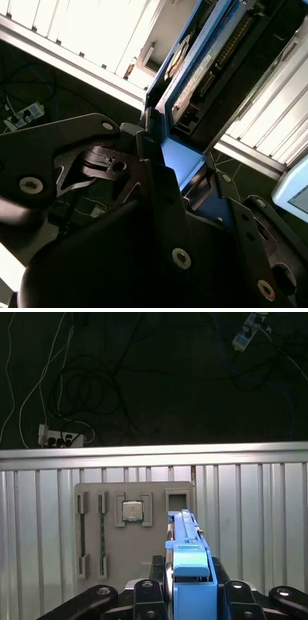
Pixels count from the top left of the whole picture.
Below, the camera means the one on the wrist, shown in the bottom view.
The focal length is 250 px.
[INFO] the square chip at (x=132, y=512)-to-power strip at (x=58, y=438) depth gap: 0.87 metres.
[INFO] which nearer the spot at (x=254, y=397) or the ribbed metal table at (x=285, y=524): The ribbed metal table at (x=285, y=524).
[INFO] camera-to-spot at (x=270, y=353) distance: 1.27 metres.
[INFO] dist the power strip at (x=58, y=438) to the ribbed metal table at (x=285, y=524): 1.15 metres.
